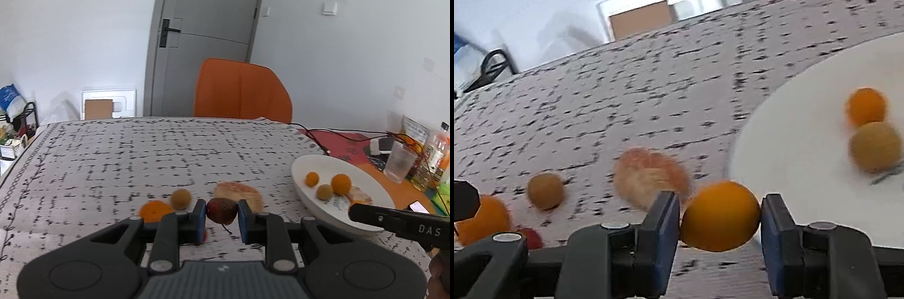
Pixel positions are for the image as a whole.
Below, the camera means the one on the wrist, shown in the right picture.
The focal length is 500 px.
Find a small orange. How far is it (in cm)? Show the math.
Position in the image: (721, 216)
Edges: (720, 182), (720, 252)
Size in pixels = 252 - 182 = 70 px
Physical size: about 1.8 cm
Distance from the camera = focal length * physical size / size in pixels = 500 * 1.8 / 70 = 12.9 cm
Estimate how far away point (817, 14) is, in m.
0.469
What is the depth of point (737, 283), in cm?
22.2
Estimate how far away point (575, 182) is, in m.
0.350
